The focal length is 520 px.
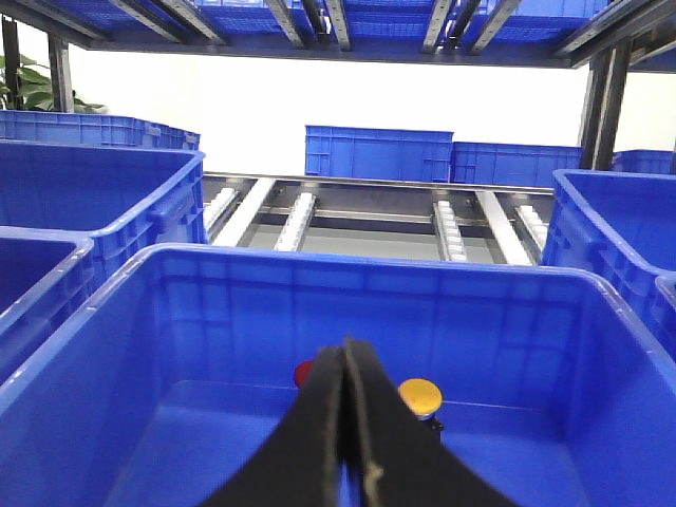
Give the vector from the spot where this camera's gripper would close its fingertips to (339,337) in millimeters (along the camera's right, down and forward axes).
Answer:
(-3, 61, 390)

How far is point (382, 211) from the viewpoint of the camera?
1.097 metres

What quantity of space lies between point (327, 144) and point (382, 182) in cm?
34.4

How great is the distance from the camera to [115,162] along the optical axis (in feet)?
2.560

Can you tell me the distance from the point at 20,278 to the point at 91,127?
41.57 inches

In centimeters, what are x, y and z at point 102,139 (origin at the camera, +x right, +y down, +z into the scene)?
(-66.2, -28.4, 144.3)

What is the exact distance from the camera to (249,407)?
20.22 inches

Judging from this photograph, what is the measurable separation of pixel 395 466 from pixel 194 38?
193.8cm

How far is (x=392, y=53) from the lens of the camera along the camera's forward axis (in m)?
1.744

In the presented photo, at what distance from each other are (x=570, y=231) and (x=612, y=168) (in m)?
1.220

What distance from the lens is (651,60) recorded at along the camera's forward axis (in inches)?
63.72

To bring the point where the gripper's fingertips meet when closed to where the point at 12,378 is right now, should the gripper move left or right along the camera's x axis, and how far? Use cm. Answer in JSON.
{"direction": "left", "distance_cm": 20.3}

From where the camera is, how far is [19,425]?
1.014 ft

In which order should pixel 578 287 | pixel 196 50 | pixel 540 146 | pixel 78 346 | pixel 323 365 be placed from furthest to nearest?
pixel 196 50, pixel 540 146, pixel 578 287, pixel 78 346, pixel 323 365

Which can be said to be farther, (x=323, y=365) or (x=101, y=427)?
(x=101, y=427)

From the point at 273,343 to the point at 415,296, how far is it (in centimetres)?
15.2

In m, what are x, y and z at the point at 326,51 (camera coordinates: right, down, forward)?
(-0.052, -0.651, 1.766)

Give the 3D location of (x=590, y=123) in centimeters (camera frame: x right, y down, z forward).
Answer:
(76.4, -36.7, 160.2)

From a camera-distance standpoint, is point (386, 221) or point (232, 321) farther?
point (386, 221)

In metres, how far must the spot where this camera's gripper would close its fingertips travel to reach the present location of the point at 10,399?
0.276

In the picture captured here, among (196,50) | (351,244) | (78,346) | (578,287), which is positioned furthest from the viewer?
(196,50)

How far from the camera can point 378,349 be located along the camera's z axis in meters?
0.507

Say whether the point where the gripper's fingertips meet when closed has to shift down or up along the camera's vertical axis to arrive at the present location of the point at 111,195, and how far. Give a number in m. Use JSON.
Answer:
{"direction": "up", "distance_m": 0.104}

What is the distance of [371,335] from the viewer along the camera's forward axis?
502 millimetres

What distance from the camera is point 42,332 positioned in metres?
0.405

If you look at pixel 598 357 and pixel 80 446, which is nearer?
pixel 80 446

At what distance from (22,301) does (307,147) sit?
1054 mm
